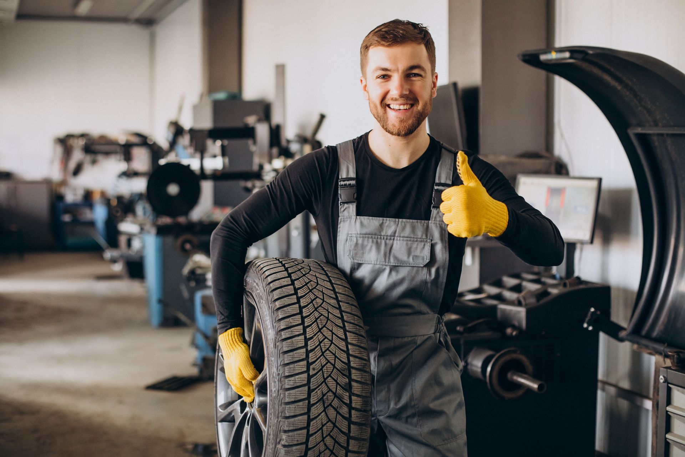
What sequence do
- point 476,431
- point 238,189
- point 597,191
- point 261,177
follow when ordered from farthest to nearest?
1. point 238,189
2. point 261,177
3. point 597,191
4. point 476,431

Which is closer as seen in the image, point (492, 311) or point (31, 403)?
point (492, 311)

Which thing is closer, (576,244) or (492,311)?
(492,311)

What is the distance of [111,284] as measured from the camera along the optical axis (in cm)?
661

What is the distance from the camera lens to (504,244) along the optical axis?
51.4 inches

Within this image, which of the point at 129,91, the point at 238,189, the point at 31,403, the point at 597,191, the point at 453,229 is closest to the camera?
the point at 453,229

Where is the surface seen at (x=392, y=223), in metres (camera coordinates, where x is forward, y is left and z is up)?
(1.34, -0.11, 0.01)

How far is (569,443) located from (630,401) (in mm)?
409

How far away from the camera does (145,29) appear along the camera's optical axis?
10.2 m

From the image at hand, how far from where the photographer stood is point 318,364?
3.97ft

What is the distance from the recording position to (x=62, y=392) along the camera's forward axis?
10.4ft

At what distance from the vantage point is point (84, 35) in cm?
983

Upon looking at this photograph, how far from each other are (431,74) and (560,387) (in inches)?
48.4

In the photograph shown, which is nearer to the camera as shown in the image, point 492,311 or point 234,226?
point 234,226

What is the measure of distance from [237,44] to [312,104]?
205 cm

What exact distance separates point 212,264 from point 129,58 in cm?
967

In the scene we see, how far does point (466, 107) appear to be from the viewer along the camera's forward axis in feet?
9.06

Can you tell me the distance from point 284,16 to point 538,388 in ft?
14.2

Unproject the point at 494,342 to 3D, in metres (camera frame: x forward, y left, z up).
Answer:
(1.91, -0.48, -0.36)

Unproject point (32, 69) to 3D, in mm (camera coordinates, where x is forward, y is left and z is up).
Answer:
(9539, 4901, 2519)

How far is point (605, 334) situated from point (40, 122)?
9540 mm

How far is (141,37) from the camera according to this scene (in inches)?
400

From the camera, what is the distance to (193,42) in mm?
7680
